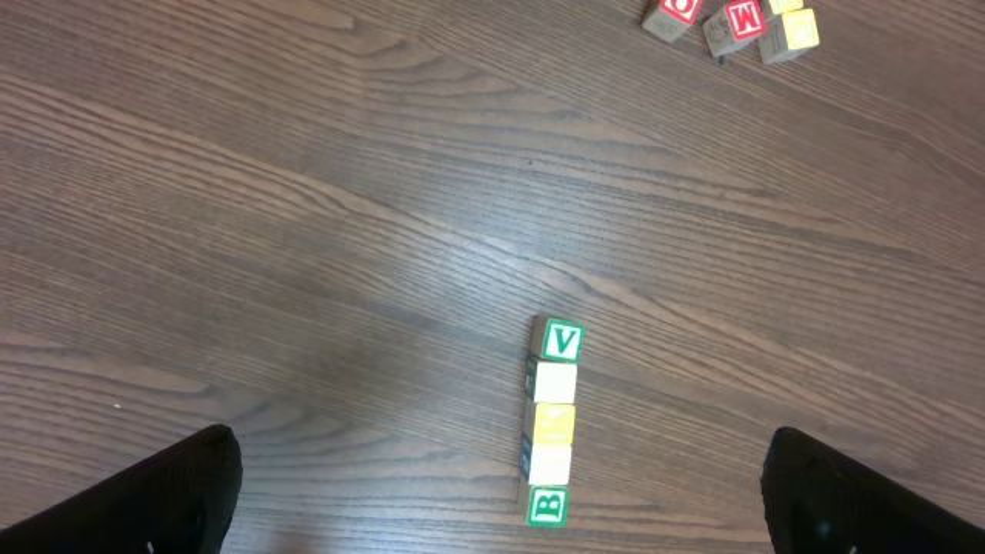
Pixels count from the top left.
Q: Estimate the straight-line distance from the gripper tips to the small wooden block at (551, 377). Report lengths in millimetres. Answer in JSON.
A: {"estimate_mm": 276}
